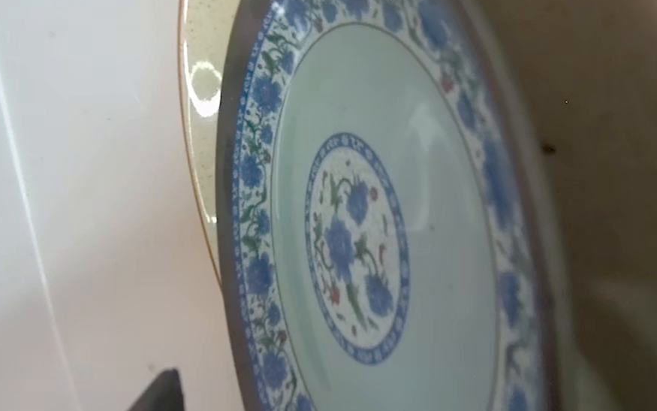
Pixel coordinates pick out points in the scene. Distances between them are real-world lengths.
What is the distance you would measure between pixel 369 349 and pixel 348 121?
49mm

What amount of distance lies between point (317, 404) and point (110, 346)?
102mm

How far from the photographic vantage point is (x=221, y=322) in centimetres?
21.3

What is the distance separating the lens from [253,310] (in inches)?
6.15

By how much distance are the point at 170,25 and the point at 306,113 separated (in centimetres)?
8.2

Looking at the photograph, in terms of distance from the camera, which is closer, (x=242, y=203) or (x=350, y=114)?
(x=350, y=114)

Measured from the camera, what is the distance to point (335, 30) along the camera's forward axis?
0.106 metres

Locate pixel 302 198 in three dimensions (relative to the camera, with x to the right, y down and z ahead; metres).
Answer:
(-0.007, -0.002, 0.132)

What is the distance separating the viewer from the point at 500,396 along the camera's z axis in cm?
8.1

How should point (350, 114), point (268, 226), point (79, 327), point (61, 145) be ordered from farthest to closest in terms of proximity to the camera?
point (79, 327) > point (61, 145) > point (268, 226) > point (350, 114)

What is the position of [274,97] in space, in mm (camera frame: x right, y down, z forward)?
(-14, -27, 130)

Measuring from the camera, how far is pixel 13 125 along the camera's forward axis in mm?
169

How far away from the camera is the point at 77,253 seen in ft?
0.665

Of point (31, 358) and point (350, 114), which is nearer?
point (350, 114)

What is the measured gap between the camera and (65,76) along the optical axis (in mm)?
168

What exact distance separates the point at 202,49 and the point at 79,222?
0.082m

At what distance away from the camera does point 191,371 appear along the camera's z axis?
0.200 m

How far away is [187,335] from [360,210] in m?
0.120

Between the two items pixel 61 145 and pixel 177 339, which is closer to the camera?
pixel 61 145

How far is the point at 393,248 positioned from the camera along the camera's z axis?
0.110 m

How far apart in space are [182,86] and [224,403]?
10.7 centimetres

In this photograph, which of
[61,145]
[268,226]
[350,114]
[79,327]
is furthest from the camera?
[79,327]

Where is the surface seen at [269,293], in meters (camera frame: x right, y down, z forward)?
(-0.017, 0.022, 0.150)
